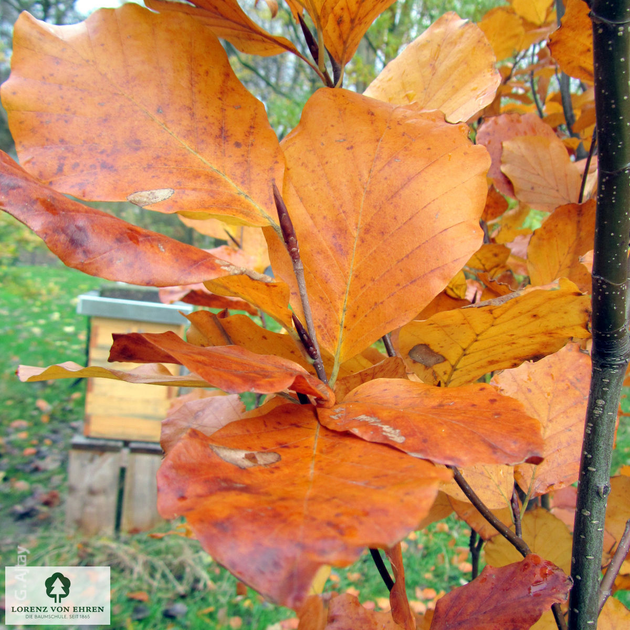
**Question:** Find the distance between the brown branch at column 302, row 281 and the camera.
A) 38.8 centimetres B) 21.0 centimetres
**Answer:** B) 21.0 centimetres

**Question:** Is the brown autumn leaf at column 291, row 497 nearer the camera than the yellow leaf at column 442, row 70 is?
A) No B) Yes
**Answer:** B) Yes

**Question:** Could you estimate how far the point at column 353, row 247 is from the camera?
A) 34.1 centimetres B) 21.4 centimetres
**Answer:** B) 21.4 centimetres

**Question:** What's the depth of the point at column 385, row 124 in this frame?
A) 10.1 centimetres B) 21.1 centimetres
**Answer:** B) 21.1 centimetres

